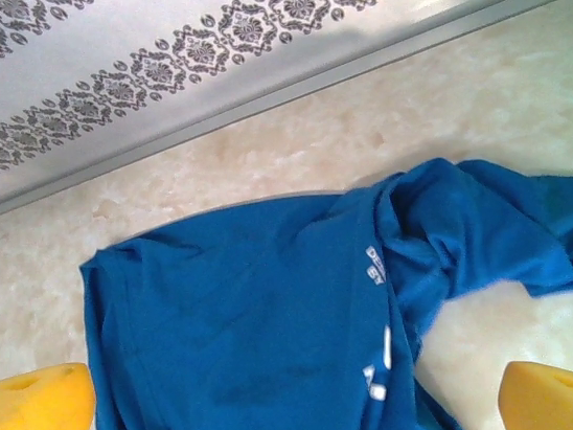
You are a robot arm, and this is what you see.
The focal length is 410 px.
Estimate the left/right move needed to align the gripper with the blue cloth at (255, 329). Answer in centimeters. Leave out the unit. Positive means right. -3.4
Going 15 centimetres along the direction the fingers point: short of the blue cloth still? Yes
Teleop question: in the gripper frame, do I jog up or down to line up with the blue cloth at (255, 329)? down
